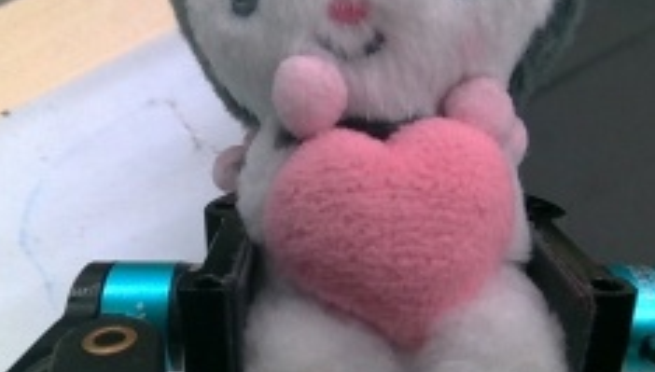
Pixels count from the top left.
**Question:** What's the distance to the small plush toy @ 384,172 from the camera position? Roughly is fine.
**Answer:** 0.07 m.

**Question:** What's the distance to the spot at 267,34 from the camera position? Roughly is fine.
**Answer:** 0.08 m.

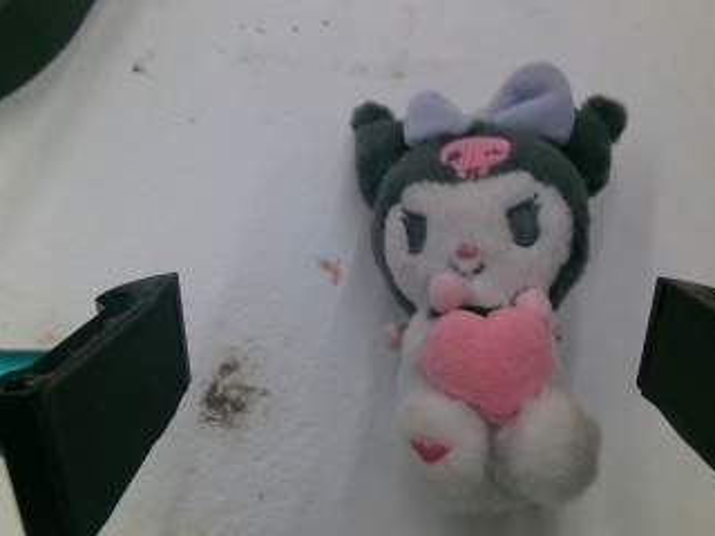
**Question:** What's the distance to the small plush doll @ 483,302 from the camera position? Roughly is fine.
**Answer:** 0.12 m.

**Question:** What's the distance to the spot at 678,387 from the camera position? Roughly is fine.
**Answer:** 0.09 m.

